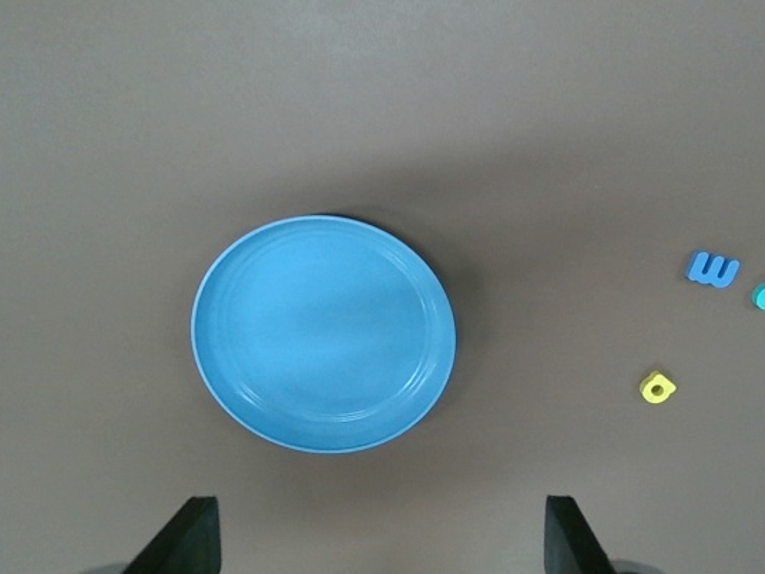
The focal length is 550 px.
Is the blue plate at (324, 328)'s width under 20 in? Yes.
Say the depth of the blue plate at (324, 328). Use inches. 17.0 in.
